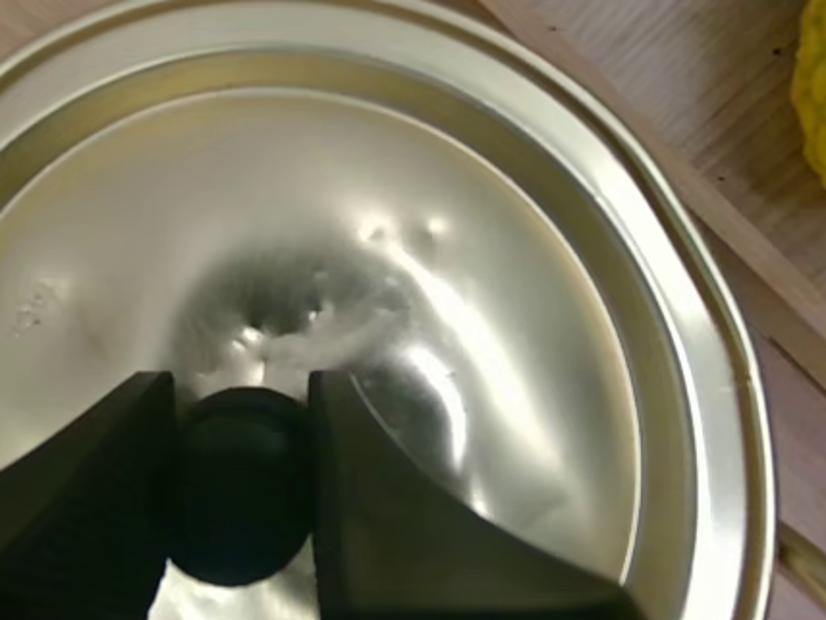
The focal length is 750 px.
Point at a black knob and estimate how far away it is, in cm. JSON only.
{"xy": [240, 483], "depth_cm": 11.6}
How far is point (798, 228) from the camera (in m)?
0.205
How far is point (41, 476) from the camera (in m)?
0.086
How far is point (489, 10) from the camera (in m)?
0.205
